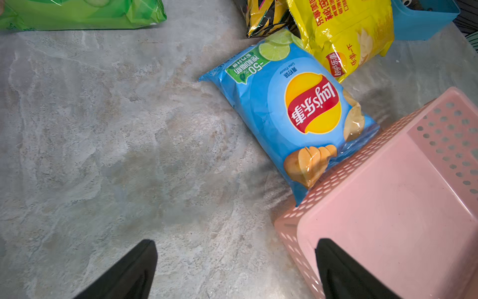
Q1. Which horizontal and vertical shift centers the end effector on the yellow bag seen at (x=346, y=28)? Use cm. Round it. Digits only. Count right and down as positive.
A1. (17, -13)

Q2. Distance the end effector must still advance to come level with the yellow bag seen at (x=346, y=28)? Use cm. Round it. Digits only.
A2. 26

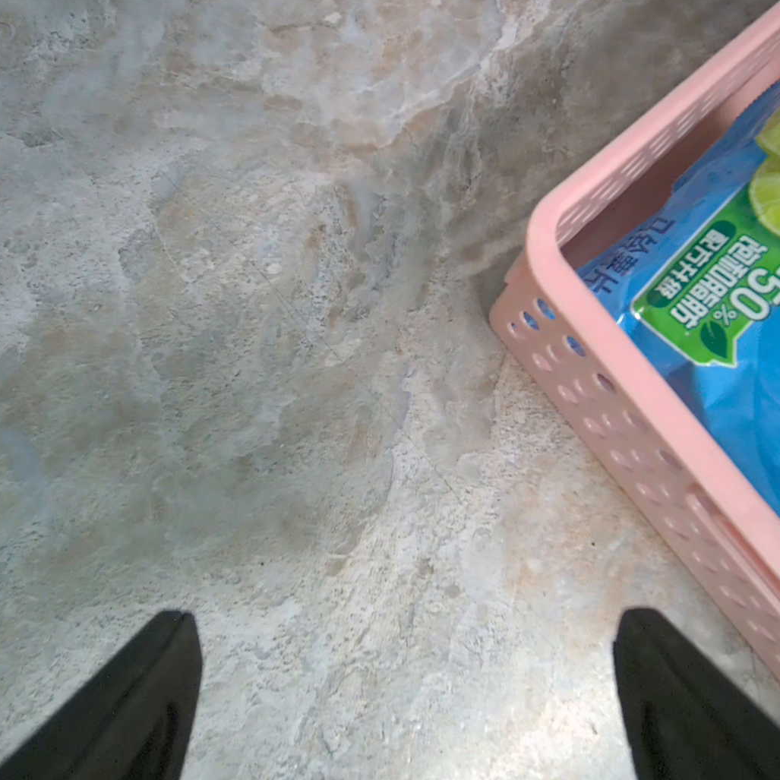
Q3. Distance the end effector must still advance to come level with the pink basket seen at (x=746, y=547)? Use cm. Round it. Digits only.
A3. 3

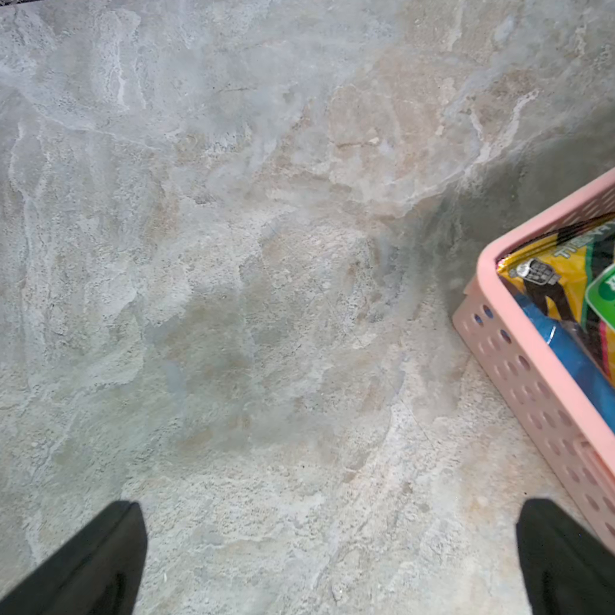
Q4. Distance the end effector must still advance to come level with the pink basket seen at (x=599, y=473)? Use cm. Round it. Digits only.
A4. 6

